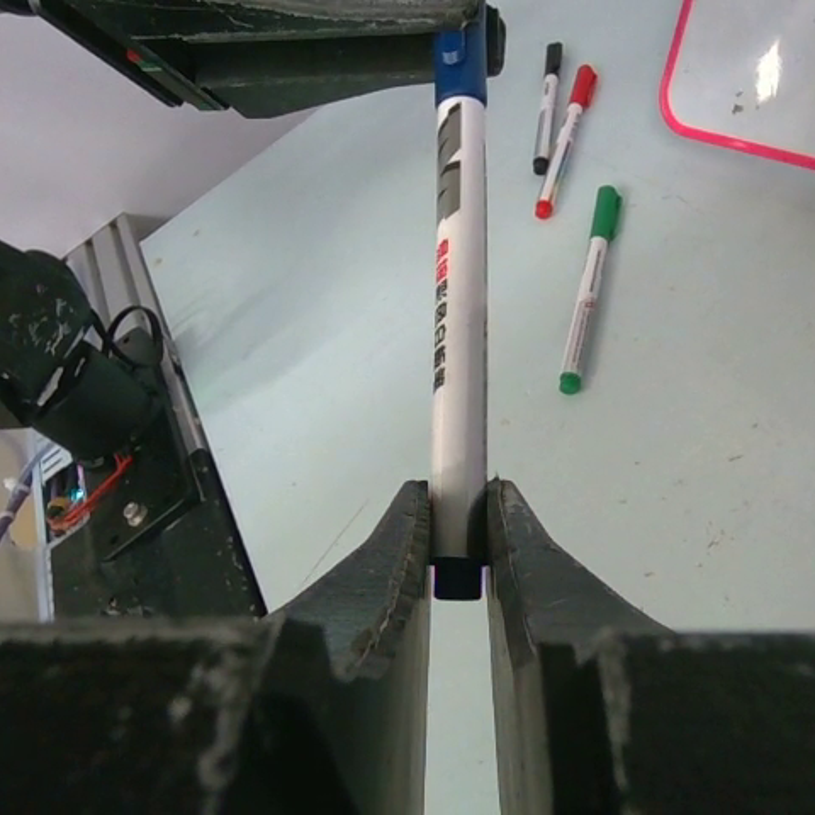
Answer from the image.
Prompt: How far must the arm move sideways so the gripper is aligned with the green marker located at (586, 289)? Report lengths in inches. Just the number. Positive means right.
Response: 2.5

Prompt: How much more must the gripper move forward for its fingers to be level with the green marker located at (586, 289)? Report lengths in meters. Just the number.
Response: 0.212

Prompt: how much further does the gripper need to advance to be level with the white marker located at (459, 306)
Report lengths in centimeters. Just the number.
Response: 2.5

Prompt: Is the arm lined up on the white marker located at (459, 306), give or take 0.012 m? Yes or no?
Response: no

